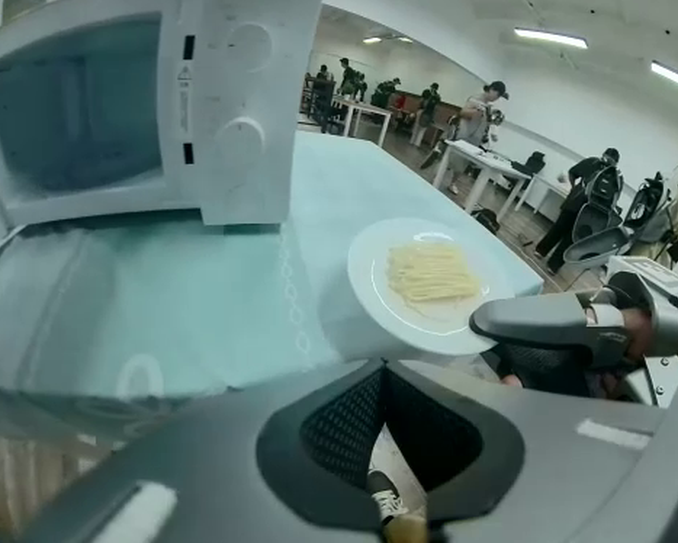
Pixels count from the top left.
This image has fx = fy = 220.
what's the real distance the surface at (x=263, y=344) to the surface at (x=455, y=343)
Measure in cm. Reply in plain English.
The distance of the surface at (x=263, y=344) from the surface at (x=455, y=343) is about 13.8 cm.
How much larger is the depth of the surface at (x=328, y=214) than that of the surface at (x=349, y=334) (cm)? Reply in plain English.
The difference in camera distance, the surface at (x=328, y=214) minus the surface at (x=349, y=334), is 13.5 cm.
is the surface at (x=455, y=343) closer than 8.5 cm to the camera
No.
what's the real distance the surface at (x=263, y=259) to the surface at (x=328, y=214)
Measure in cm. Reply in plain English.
The distance from the surface at (x=263, y=259) to the surface at (x=328, y=214) is 13.0 cm.
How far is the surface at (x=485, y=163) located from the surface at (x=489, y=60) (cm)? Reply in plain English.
The surface at (x=489, y=60) lies at a distance from the surface at (x=485, y=163) of about 412.7 cm.
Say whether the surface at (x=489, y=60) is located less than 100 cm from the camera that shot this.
No.
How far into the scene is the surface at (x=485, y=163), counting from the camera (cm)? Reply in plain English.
From the viewpoint of this photo, the surface at (x=485, y=163) is 138.7 cm away.
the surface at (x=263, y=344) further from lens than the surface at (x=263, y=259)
No.
